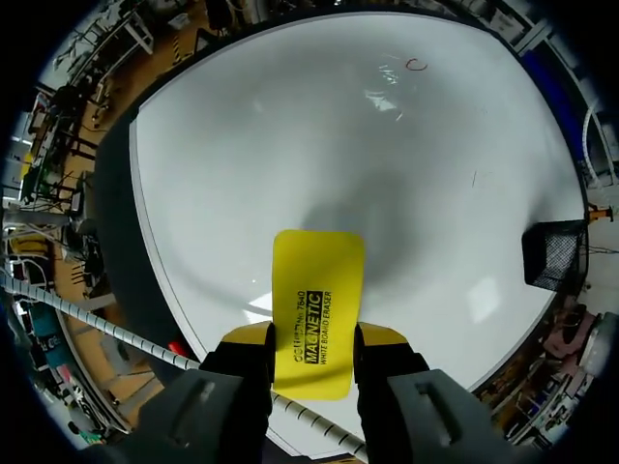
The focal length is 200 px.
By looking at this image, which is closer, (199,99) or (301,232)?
(301,232)

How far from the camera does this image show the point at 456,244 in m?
0.161

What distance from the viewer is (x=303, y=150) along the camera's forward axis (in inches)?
6.53

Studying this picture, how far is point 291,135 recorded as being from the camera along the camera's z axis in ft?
0.545

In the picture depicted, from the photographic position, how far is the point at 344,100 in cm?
16.5

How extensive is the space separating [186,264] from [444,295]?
0.819ft

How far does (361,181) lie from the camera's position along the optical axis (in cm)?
16.4

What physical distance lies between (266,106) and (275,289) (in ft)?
0.563

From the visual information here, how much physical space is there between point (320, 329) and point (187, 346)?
18.0 cm

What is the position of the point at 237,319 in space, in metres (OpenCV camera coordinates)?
(-0.070, 0.075, 0.165)

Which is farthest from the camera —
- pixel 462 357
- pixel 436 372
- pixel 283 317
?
pixel 462 357

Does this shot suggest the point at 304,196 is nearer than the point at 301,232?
No

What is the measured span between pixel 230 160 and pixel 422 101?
209mm

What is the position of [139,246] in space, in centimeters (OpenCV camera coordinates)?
(-20.2, 1.1, 17.1)

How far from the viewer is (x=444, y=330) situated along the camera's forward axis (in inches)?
6.32

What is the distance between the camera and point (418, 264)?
162 millimetres

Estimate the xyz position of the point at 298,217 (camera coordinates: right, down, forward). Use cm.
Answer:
(-1.3, -1.5, 16.5)

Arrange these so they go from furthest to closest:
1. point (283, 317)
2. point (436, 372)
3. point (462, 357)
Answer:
point (462, 357) > point (283, 317) > point (436, 372)

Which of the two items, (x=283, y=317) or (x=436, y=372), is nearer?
(x=436, y=372)

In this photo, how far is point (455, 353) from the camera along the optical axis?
6.28 inches

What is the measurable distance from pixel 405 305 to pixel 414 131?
16.5 cm

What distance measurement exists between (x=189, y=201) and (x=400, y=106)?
23.1cm

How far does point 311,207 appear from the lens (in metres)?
0.165
